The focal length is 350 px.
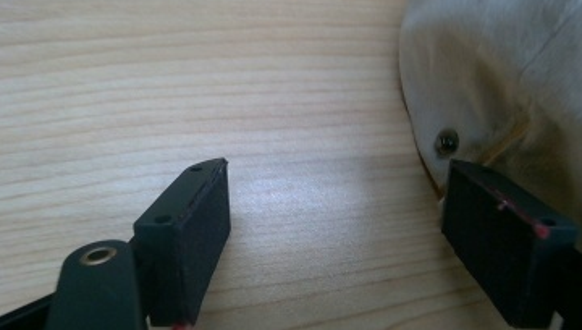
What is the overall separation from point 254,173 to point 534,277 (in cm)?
8.2

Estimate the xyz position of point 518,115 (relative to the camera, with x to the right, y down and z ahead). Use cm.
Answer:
(5.4, -1.2, 8.2)

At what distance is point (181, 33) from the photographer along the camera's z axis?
14.7 cm

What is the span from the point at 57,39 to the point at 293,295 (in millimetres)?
133

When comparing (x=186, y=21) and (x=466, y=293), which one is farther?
(x=186, y=21)

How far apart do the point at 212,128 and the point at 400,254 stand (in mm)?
77

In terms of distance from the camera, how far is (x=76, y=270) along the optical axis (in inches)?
2.38

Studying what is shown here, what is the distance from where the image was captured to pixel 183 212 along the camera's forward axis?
0.069 metres

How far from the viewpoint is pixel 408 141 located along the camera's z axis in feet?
0.430

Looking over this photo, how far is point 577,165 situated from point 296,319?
78 mm

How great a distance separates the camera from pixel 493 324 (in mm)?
102

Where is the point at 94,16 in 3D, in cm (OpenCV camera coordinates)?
(-8.2, -6.1, 14.8)

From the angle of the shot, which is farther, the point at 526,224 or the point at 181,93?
the point at 181,93

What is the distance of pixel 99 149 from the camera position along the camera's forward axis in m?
0.119

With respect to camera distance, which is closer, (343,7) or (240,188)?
(240,188)

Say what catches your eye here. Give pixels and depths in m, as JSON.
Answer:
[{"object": "cream cloth cap", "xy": [544, 67], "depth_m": 0.069}]

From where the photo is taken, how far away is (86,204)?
110 millimetres

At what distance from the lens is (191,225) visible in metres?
0.071
